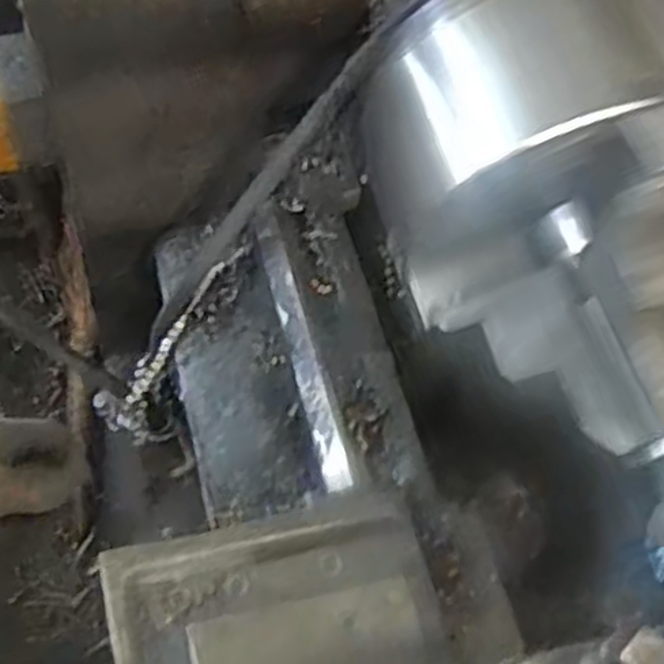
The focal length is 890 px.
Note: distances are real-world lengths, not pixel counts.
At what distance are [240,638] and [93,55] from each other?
383 millimetres

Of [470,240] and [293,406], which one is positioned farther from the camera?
[293,406]

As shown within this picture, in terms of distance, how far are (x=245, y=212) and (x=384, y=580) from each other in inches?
10.66

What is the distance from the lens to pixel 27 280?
1.48 m

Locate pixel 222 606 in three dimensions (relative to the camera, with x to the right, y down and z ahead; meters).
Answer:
(-0.069, 0.167, 0.553)

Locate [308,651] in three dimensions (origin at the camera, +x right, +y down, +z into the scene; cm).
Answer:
(-1.6, 18.8, 54.4)

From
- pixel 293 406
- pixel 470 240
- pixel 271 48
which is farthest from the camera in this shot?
pixel 293 406

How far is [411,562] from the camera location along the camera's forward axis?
583mm

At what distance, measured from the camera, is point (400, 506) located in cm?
59.2

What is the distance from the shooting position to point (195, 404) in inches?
28.49

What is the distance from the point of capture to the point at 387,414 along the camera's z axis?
0.65m

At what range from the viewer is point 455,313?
525 millimetres

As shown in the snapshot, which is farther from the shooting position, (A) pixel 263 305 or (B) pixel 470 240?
(A) pixel 263 305

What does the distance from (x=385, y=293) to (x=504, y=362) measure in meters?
0.27

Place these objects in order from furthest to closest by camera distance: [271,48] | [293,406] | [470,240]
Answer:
1. [293,406]
2. [271,48]
3. [470,240]

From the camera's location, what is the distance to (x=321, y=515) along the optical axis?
0.58 m

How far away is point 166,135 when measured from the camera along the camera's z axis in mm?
663

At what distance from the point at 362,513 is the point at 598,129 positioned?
0.905 feet

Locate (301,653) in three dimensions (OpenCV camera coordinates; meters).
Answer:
(-0.020, 0.190, 0.543)

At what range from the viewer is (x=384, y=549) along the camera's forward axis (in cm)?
58.4

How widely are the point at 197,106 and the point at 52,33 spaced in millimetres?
129

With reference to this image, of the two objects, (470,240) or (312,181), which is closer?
(470,240)

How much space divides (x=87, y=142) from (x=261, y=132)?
13.7cm
